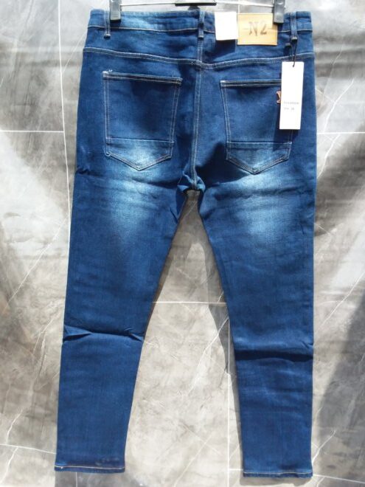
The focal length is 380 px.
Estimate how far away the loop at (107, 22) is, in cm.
76.0
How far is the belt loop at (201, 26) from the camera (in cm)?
75.5
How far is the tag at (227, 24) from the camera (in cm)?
75.0
